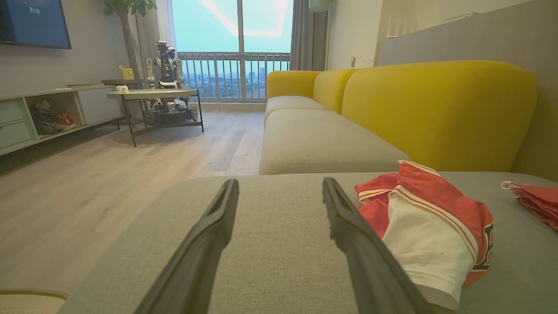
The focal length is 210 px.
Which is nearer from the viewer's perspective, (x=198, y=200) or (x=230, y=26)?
(x=198, y=200)

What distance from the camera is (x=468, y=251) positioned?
0.237 m

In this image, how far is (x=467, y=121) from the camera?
0.664 m

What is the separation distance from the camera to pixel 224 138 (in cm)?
223.8

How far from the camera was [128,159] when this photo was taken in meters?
1.661

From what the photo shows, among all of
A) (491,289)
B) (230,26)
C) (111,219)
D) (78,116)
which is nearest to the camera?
(491,289)

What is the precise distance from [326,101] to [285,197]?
1896 mm

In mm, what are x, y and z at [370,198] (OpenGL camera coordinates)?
(154, -54, -362)

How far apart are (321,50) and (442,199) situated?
3.870 m

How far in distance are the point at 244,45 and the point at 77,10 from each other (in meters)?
2.318

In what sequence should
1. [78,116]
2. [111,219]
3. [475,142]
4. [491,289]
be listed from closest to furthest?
[491,289] → [475,142] → [111,219] → [78,116]

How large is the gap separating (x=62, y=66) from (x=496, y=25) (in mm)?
3396

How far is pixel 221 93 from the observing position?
4.079 m

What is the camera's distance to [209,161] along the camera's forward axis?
165.7 centimetres

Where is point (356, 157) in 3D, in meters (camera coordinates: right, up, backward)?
(0.278, 0.031, -0.770)

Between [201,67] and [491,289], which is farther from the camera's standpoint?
[201,67]

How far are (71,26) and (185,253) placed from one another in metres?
3.414

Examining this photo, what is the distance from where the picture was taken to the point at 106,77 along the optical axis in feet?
8.802

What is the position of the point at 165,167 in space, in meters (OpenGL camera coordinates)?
(-0.823, -0.007, -1.530)

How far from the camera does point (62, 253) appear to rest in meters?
0.782

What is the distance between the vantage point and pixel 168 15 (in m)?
3.480

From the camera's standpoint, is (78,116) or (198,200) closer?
(198,200)

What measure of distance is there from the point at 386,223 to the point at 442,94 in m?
0.662
